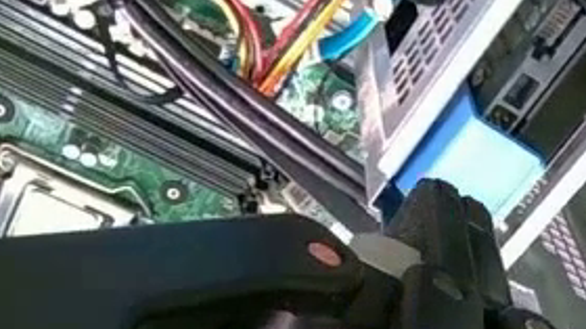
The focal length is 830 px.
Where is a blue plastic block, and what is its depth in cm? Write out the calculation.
Pixel: (463, 151)
Edge pixels: (429, 135), (514, 206)
Apparent size = √((514 − 429)² + (206 − 135)²) = 111 px
Real size ≈ 2.7 cm
Depth = focal length × real size / apparent size = 830 × 2.7 / 111 = 20.2 cm
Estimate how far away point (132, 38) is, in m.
0.298
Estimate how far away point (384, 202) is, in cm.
21.3
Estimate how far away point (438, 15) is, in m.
0.223
